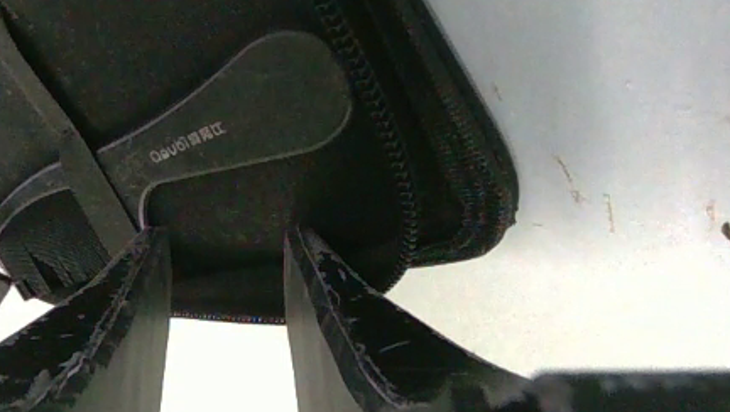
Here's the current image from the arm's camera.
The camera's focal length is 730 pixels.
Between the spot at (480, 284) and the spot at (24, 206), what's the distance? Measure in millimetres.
about 148 mm
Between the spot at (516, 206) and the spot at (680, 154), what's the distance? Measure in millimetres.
about 26 mm
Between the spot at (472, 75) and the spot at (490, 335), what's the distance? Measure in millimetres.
about 54 mm
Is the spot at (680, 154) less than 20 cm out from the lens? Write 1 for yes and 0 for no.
1
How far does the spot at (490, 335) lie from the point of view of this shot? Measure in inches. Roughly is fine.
about 6 in
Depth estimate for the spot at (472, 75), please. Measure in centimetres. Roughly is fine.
about 11 cm
